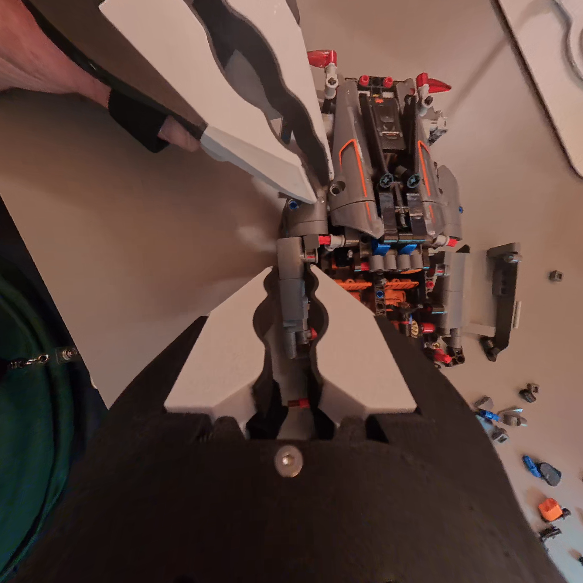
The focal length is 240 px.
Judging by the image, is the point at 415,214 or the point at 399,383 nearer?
the point at 399,383

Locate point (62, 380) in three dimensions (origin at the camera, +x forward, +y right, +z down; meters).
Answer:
(0.192, -0.179, 0.070)

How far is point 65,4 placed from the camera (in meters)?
0.072

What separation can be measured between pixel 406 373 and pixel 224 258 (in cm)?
14.5

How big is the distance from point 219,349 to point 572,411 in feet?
1.028

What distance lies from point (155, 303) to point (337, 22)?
0.272 metres

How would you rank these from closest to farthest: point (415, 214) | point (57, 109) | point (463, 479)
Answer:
point (463, 479), point (415, 214), point (57, 109)

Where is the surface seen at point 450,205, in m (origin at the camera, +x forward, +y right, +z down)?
(0.155, 0.101, -0.055)

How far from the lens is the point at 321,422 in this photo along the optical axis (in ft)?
0.601

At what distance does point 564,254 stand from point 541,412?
0.466ft

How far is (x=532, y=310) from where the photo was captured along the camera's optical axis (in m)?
0.215

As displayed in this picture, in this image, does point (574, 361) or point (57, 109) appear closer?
point (57, 109)

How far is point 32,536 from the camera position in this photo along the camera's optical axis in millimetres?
187

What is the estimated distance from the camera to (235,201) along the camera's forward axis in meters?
0.185

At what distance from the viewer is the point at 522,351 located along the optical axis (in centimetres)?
21.1

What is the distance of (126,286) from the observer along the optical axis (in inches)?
6.70

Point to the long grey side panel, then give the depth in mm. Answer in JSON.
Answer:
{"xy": [291, 299], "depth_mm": 143}

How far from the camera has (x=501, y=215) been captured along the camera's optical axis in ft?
0.711
